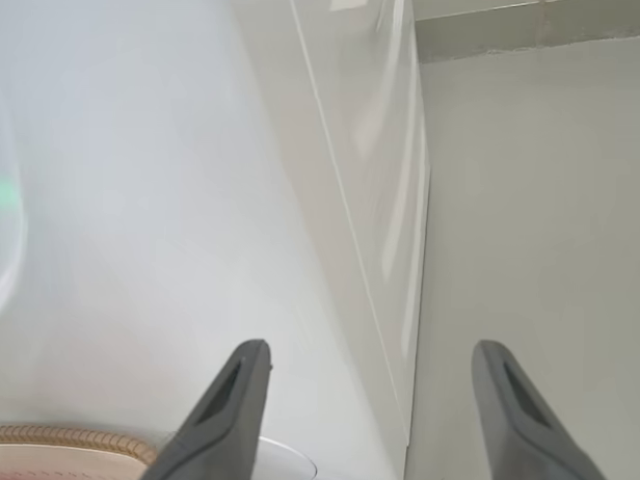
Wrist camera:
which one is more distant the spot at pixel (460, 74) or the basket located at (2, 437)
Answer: The spot at pixel (460, 74), it's more distant.
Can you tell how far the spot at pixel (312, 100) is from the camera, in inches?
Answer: About 8.3 inches.
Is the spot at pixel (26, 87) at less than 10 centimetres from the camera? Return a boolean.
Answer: False
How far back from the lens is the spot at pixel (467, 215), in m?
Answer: Around 0.637 metres.
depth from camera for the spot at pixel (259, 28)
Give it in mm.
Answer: Depth: 166 millimetres.
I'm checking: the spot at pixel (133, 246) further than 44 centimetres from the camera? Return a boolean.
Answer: False
